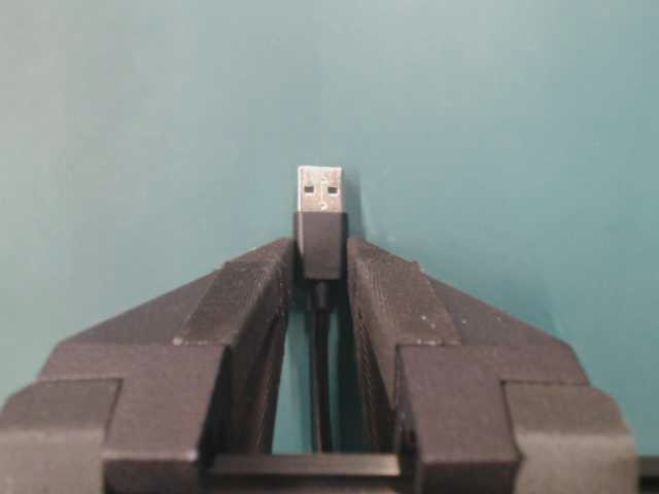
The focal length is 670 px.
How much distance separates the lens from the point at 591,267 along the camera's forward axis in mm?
167

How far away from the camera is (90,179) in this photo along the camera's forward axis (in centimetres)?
17.1

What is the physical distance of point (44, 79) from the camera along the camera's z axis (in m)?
0.178

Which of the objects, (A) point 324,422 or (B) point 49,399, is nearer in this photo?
(B) point 49,399

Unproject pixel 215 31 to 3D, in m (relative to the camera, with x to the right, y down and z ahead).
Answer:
(-0.030, -0.061, 0.180)

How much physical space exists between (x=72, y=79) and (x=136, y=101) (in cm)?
1.8

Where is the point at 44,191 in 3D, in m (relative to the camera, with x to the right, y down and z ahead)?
(-0.071, -0.016, 0.170)

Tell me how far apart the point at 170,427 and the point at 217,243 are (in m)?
0.099

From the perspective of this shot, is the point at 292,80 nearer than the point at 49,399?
No

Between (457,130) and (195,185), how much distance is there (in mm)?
70

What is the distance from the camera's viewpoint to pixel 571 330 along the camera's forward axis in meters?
0.164

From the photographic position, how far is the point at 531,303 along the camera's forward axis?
0.541 feet

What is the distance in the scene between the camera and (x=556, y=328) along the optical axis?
164mm

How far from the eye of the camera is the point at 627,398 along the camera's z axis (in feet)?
0.530

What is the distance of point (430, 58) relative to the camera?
17.9 cm

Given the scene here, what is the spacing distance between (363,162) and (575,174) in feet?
0.179

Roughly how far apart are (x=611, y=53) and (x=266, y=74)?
0.093 m

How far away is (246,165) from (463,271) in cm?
6.1

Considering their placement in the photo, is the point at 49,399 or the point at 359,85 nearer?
the point at 49,399

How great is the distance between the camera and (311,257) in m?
0.169

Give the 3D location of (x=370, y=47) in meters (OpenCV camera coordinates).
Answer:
(0.012, -0.056, 0.180)
